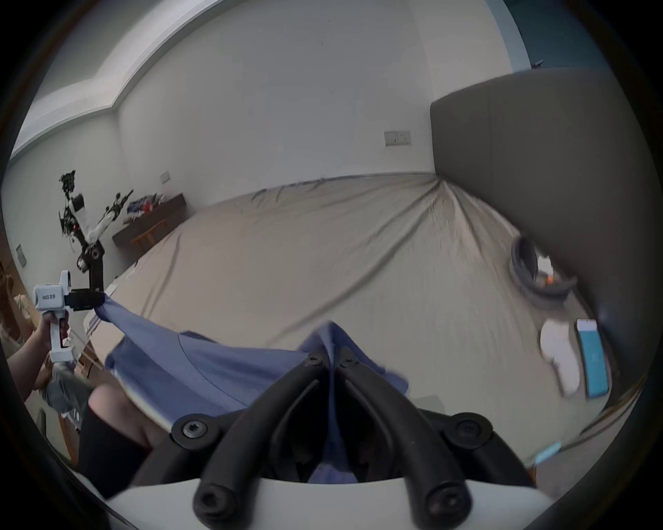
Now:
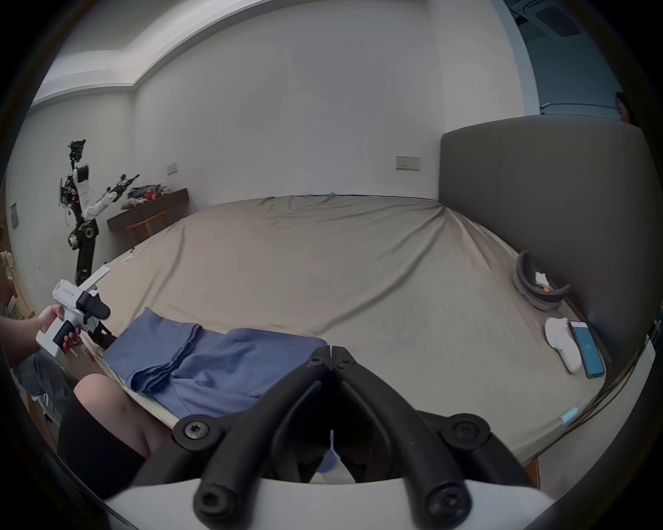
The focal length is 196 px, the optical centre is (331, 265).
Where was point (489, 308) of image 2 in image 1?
[470, 308]
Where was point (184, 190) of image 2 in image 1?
[180, 196]
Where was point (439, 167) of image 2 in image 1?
[432, 138]
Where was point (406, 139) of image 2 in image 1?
[392, 112]
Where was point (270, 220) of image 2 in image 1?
[256, 217]
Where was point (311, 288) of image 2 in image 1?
[276, 292]
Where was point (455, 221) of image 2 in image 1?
[450, 197]
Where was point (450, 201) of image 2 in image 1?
[447, 173]
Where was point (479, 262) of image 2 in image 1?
[468, 246]
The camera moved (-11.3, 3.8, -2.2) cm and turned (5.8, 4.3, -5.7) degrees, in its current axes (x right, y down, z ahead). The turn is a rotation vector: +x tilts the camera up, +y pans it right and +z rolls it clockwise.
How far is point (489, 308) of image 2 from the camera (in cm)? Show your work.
Same point in image 1: (470, 308)
Lens distortion: too large to triangulate
Depth by eye ≈ 31.0 cm
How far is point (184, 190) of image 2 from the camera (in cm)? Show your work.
Same point in image 1: (180, 196)
Lens distortion: too large to triangulate
Depth by eye ≈ 149.1 cm
